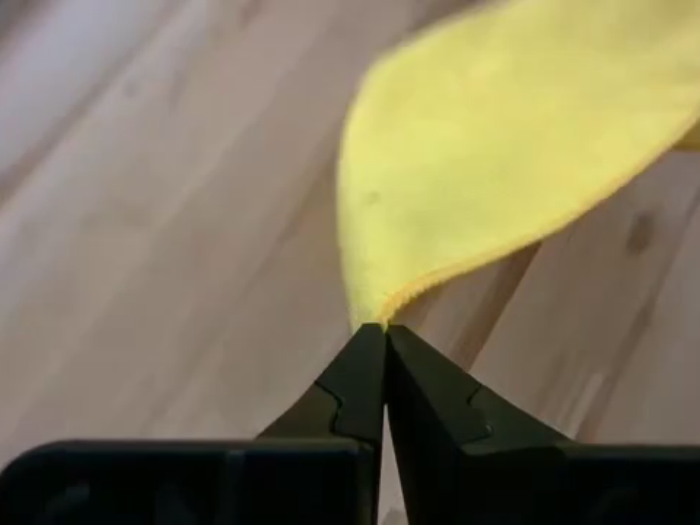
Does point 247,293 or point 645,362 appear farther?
point 645,362

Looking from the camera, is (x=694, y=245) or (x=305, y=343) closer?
(x=305, y=343)

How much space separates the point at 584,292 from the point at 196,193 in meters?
0.285

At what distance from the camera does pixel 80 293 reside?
29.6 centimetres

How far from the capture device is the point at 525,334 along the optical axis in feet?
1.095

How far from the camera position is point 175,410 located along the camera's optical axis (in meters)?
0.293

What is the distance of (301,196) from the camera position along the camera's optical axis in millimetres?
328

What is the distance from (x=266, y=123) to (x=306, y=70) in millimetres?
51

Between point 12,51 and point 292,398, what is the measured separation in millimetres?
299

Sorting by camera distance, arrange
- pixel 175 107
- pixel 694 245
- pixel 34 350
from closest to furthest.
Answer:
1. pixel 34 350
2. pixel 175 107
3. pixel 694 245

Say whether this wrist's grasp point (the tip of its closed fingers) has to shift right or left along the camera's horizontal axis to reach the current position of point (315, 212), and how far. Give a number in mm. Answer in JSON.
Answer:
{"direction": "left", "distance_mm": 33}

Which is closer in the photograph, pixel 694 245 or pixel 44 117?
pixel 44 117

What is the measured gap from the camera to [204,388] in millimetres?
298

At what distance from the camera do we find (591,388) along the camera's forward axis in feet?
1.097

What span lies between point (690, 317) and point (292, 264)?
30.1 centimetres

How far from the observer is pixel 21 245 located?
29.6cm

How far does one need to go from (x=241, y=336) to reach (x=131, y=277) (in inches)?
3.13

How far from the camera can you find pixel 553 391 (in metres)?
0.330

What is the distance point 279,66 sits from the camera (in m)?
0.341

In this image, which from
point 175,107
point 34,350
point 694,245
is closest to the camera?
point 34,350

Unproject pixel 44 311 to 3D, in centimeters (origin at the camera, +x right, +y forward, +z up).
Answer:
(-19.0, 29.1, -3.0)

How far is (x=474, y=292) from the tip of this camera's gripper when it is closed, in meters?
0.238

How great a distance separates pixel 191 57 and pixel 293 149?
9.8 cm

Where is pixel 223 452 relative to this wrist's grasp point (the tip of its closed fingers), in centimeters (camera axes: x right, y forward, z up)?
(-1.9, -7.6, 0.6)

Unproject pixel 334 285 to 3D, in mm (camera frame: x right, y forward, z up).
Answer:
(-10, 321, -15)

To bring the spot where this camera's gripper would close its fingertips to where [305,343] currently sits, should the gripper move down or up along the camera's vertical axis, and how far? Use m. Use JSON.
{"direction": "down", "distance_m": 0.033}

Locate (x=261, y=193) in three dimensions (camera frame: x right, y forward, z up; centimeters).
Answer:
(-6.0, 32.4, 4.7)
